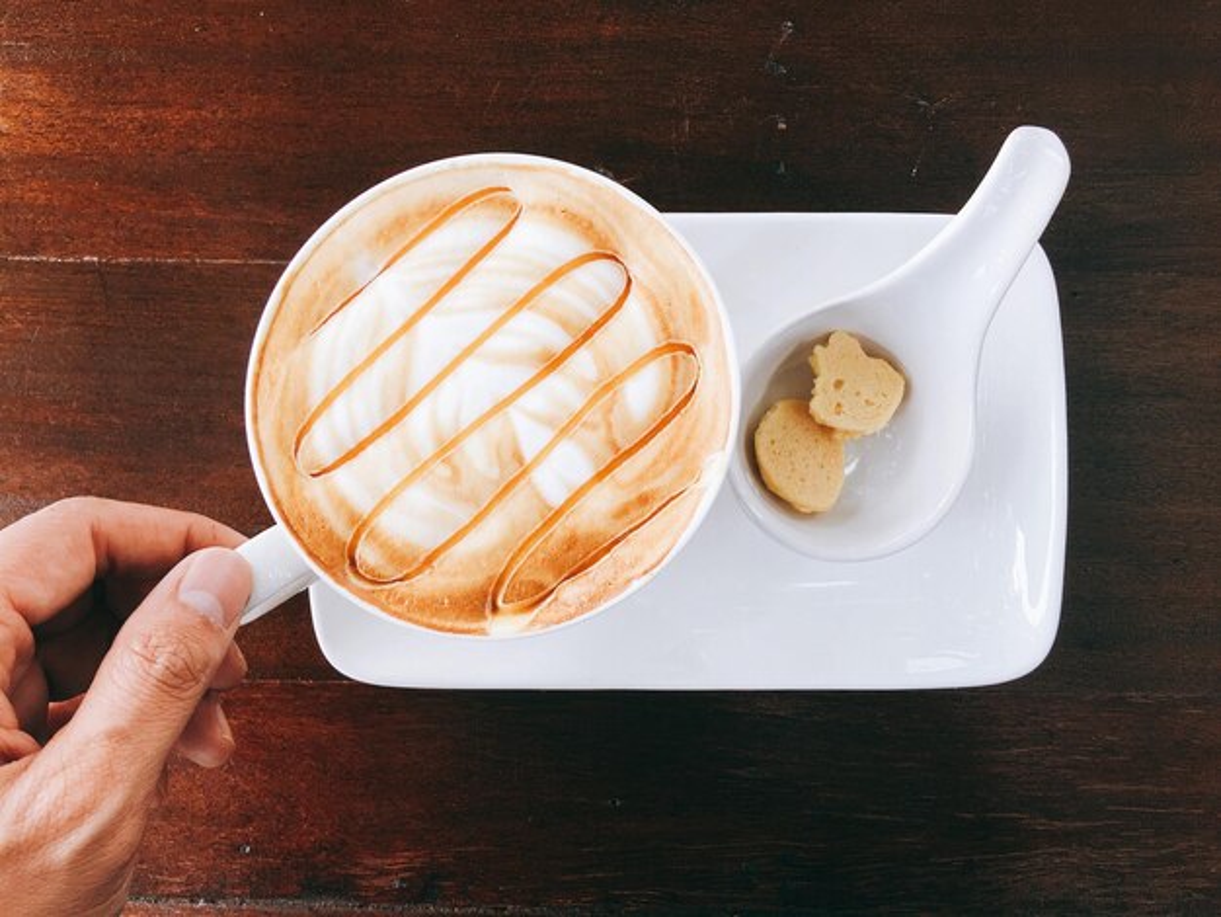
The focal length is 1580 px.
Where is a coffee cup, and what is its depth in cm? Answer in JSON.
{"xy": [486, 400], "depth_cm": 33.3}
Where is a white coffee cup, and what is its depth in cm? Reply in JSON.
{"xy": [285, 549], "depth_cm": 33.4}
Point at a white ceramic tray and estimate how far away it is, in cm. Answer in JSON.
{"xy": [779, 588], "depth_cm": 39.2}
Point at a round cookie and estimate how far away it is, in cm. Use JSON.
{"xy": [798, 457], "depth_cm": 38.0}
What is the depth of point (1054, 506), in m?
0.385
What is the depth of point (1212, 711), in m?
0.430
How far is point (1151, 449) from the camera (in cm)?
42.7
